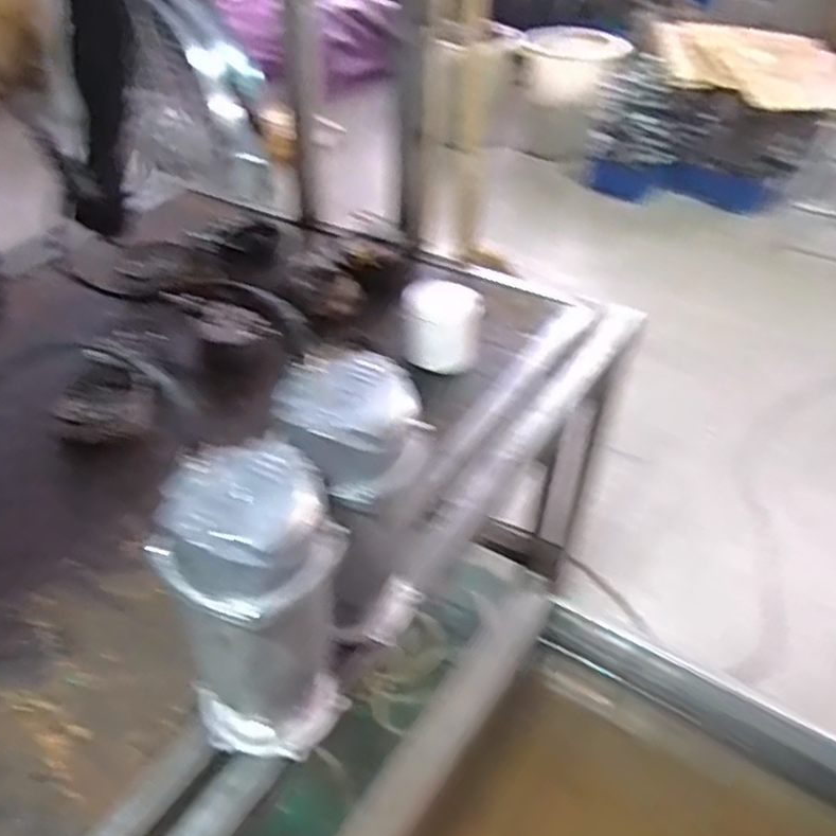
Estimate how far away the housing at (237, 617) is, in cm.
71.0
